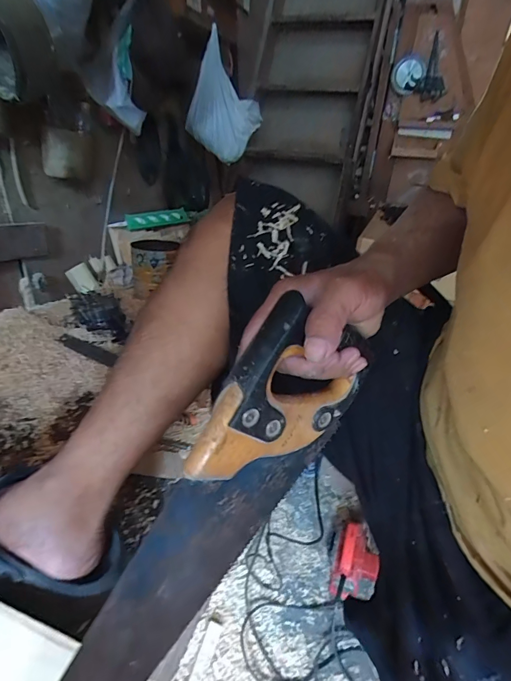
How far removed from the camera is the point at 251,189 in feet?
1.297

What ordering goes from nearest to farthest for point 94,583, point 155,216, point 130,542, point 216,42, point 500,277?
point 500,277, point 94,583, point 130,542, point 216,42, point 155,216

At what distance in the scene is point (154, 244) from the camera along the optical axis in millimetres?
1067

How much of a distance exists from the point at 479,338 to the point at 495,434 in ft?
0.216

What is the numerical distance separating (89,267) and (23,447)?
0.956 metres

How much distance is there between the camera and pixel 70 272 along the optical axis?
1.331 metres

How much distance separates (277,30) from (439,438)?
2.358 m

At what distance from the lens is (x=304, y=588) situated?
116.6 centimetres

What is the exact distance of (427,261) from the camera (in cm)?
35.1

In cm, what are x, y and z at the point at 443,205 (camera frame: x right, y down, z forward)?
(17.9, -12.8, 36.1)

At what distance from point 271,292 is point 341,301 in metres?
0.054

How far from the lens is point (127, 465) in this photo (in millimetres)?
402

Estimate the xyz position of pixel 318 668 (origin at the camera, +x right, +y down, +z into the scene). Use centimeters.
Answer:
(16.3, 85.2, 98.7)

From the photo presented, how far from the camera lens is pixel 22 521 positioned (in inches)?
14.96

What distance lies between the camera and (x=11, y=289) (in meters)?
1.246

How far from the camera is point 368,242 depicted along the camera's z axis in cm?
143.2

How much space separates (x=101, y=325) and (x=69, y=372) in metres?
0.146

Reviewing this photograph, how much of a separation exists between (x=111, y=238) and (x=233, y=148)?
1.848ft

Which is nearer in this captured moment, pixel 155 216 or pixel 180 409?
pixel 180 409

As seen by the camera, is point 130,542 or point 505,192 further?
point 130,542

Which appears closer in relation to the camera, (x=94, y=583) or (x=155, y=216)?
(x=94, y=583)

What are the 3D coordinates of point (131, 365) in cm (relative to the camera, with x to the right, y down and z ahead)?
(-13.0, 2.7, 40.1)

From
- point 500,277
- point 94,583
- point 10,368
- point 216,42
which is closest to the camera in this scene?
point 500,277
